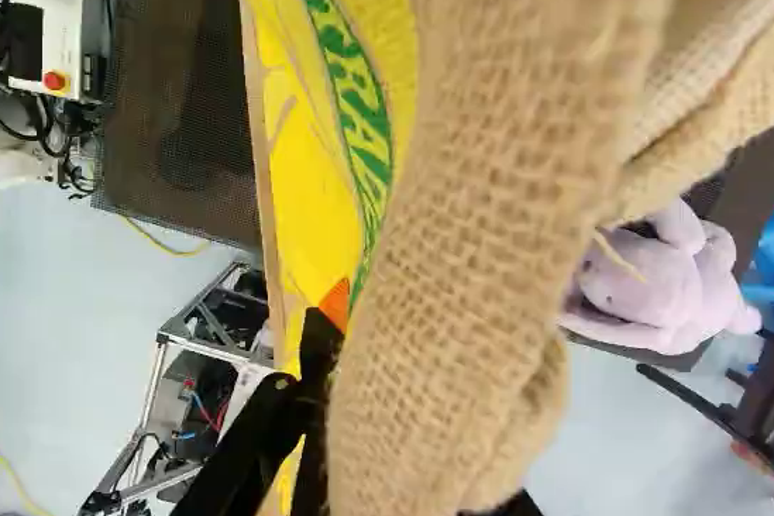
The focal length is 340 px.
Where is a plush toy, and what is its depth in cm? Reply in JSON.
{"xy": [661, 293], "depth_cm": 38.5}
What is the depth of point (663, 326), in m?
0.389
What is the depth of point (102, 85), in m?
0.611
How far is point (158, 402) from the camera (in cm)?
75.0
